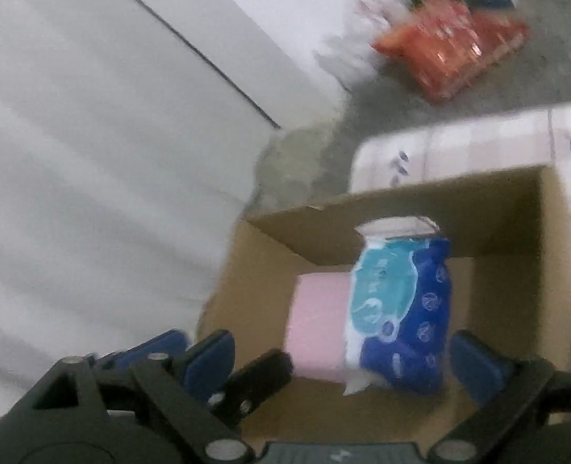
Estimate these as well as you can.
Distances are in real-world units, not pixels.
The distance separating pixel (x=8, y=209) and pixel (x=347, y=139) is roughly 1.030 m.
The depth gap between pixel (x=179, y=411) and the farther pixel (x=347, y=139) is 1.158 m.
The range from the camera to pixel (x=8, y=209) is 0.839 m.
